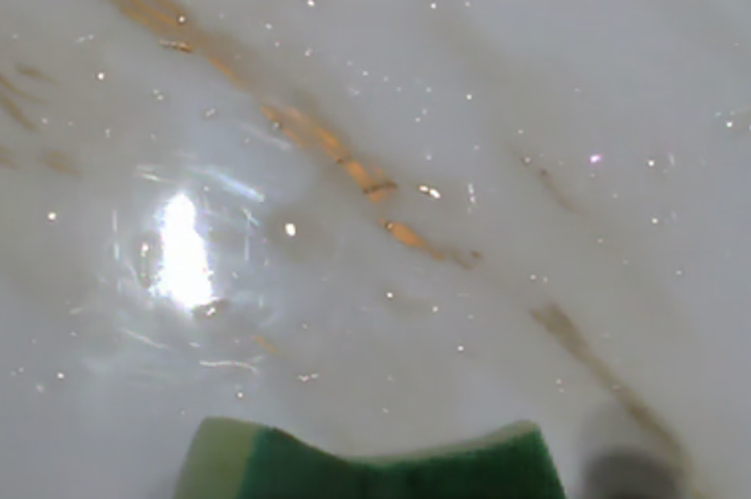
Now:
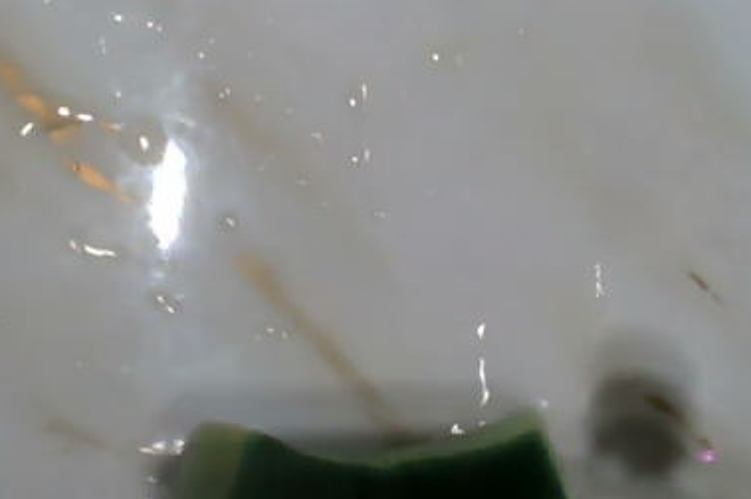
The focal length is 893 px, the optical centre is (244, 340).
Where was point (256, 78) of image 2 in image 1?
[559, 143]
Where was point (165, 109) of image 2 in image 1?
[473, 174]
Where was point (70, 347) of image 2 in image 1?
[381, 396]
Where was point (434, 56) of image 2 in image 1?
[729, 123]
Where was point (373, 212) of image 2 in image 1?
[673, 271]
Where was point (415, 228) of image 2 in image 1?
[714, 287]
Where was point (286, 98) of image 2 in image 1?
[588, 162]
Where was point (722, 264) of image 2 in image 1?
out of view
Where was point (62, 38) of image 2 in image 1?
[379, 107]
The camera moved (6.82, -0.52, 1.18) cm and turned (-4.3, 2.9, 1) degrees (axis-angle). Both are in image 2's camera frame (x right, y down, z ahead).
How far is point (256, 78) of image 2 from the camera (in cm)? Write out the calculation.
In image 1: (559, 143)
Lens distortion: small
Corrected for the turn = (559, 143) rotated by (4.3, -2.9, -1) degrees = (511, 70)
Disparity in x = 511 - 256 = 255 px
Pixels from centre = 511 - 244 = 267 px
Depth = (focal length · move right - pixels from centre · move ahead) / disparity = (893 · 6.82 - 267 · 1.18) / 255 = (6090.26 - 315.06) / 255 = 5775.2 / 255 = 22.6 cm
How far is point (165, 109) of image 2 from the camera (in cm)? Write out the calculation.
In image 1: (473, 174)
Lens distortion: small
Corrected for the turn = (473, 174) rotated by (4.3, -2.9, -1) degrees = (425, 102)
Disparity in x = 425 - 165 = 260 px
Pixels from centre = 425 - 244 = 181 px
Depth = (focal length · move right - pixels from centre · move ahead) / disparity = (893 · 6.82 - 181 · 1.18) / 260 = (6090.26 - 213.58) / 260 = 5876.68 / 260 = 22.6 cm
